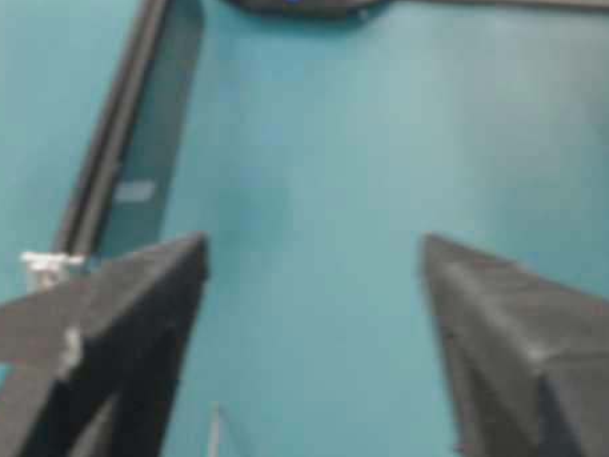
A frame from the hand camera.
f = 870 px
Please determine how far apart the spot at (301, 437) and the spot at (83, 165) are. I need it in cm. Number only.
20.3
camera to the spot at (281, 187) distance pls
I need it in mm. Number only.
552
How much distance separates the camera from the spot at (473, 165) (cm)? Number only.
58.3
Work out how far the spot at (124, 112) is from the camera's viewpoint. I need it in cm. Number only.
54.9
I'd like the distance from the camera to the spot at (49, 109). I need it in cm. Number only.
60.0
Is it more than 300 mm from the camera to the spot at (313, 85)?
yes
